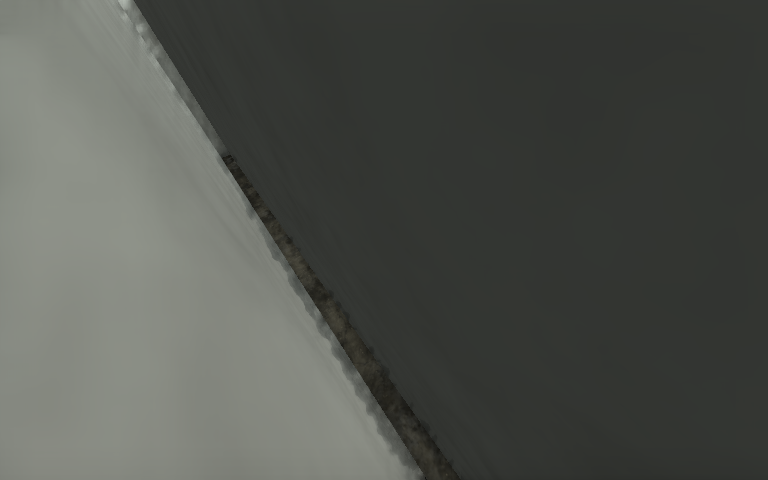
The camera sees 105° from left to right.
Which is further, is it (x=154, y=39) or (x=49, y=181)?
(x=154, y=39)

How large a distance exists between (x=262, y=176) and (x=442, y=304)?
3.456ft

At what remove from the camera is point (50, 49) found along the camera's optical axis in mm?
68

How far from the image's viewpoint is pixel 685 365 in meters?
0.09

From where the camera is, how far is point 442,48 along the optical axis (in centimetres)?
10.4

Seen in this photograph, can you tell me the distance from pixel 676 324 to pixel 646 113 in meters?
0.06

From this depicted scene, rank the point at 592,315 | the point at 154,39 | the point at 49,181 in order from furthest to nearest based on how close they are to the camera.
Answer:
1. the point at 154,39
2. the point at 592,315
3. the point at 49,181

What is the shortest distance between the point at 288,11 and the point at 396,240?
17.4 centimetres

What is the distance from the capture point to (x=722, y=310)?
0.249 ft

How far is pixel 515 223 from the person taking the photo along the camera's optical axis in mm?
122

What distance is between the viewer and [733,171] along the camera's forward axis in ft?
0.20

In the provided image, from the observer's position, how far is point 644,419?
12.1 centimetres

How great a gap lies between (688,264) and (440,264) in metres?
0.14

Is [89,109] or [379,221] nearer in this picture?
[89,109]

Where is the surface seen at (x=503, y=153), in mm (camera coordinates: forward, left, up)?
(107, -43, 31)

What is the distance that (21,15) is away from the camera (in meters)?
0.06

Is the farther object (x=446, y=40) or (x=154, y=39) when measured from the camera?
(x=154, y=39)

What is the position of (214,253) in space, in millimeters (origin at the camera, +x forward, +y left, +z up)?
(97, 55, -4)

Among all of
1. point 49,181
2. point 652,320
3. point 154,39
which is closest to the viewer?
point 49,181

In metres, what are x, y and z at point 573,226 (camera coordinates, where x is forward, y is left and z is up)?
(0.099, -0.063, 0.004)

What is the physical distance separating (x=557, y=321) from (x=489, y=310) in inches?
2.00

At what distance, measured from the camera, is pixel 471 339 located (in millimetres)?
234

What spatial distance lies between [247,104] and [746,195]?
0.59 meters
